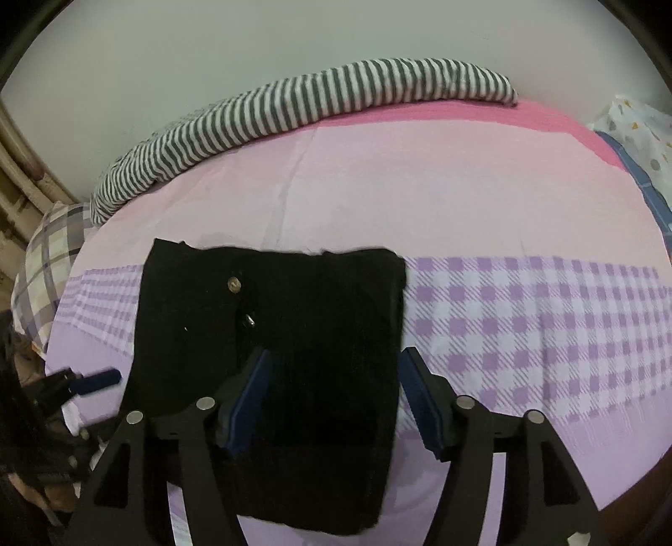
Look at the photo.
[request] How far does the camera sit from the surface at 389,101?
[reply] It's roughly 337 millimeters from the lens.
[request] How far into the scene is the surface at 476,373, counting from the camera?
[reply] 147 millimeters, roughly.
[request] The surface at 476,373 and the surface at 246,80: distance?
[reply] approx 624 millimeters
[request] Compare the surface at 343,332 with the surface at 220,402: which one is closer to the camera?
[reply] The surface at 220,402, I think.
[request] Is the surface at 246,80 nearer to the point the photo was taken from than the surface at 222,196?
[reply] nope
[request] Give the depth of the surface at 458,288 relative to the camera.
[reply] I'd estimate 180 millimeters.
